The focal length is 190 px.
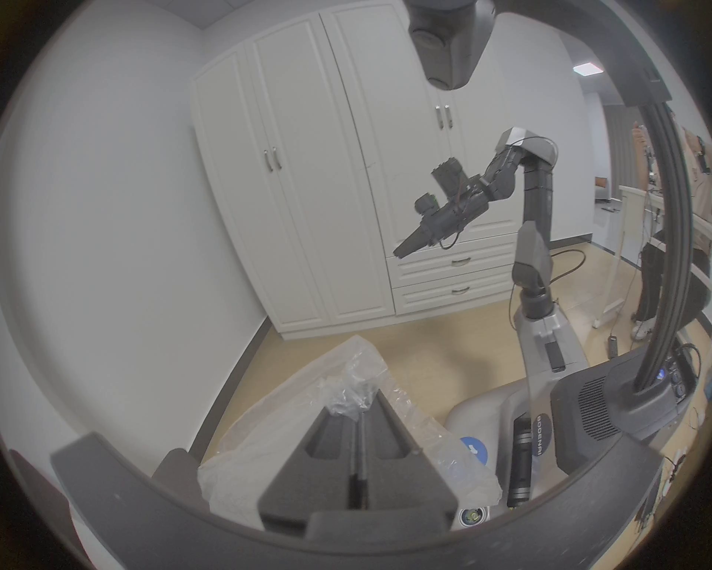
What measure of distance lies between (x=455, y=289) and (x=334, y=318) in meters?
0.74

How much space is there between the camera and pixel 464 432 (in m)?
0.37

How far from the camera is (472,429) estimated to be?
0.36 m

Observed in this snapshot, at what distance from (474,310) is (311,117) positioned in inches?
53.53

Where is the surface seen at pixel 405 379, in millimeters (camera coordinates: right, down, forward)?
(233, 437, 821)

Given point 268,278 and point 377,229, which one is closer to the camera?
point 377,229

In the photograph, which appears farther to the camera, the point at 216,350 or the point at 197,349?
the point at 216,350

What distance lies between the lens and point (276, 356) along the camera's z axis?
1.17 meters

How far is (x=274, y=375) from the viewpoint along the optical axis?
3.362ft

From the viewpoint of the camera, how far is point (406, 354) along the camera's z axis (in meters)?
0.95

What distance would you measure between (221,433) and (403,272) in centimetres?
128.2

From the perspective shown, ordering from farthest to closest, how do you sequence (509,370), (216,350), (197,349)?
(216,350)
(197,349)
(509,370)

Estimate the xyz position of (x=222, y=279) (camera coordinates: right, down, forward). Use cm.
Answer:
(-84.1, -3.4, 107.0)

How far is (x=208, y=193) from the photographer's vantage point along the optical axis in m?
0.99

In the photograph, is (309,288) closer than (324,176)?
No

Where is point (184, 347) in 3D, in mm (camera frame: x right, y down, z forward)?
(-829, 302, 716)

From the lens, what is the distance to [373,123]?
26.72 inches

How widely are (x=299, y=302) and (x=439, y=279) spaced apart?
816 millimetres

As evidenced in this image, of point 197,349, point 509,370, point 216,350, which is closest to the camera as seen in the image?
point 509,370

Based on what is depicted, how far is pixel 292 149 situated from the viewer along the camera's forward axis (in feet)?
2.42

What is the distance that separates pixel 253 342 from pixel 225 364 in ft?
0.97

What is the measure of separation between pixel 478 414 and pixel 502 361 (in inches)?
19.64

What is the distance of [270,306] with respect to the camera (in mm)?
1144
